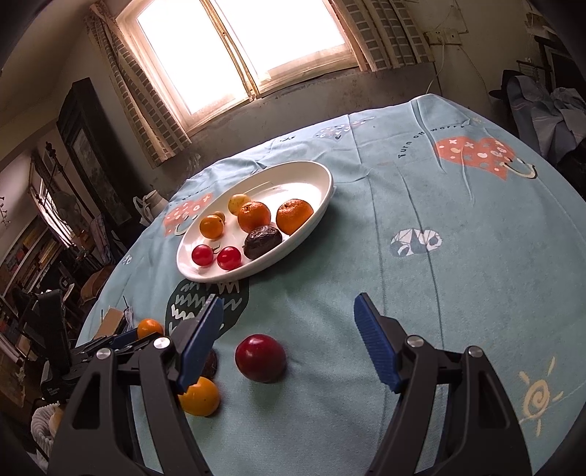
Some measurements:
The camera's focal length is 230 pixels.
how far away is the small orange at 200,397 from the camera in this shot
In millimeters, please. About 134 millimeters.
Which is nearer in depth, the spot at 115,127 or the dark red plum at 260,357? The dark red plum at 260,357, it seems.
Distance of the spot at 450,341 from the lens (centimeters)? 10.9 centimeters.
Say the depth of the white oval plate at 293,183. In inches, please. The depth is 14.2 inches.
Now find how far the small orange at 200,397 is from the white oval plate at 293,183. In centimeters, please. approx 32.2 centimeters
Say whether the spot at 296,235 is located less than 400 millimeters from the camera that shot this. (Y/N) Y
